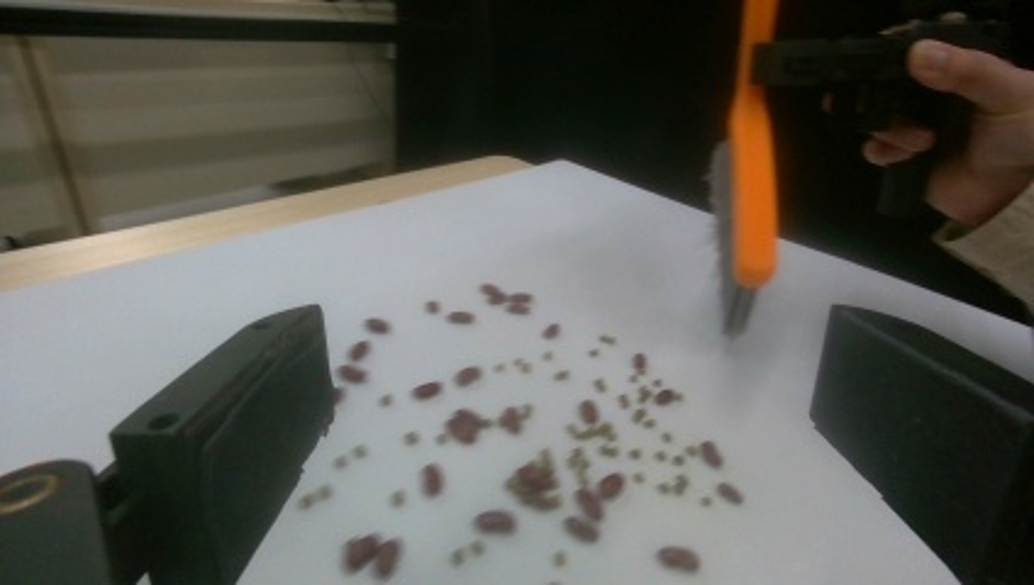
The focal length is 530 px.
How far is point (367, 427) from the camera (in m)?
0.26
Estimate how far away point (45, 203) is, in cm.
116.3
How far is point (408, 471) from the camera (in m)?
0.24
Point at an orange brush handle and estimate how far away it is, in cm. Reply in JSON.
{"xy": [754, 213], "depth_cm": 28.9}
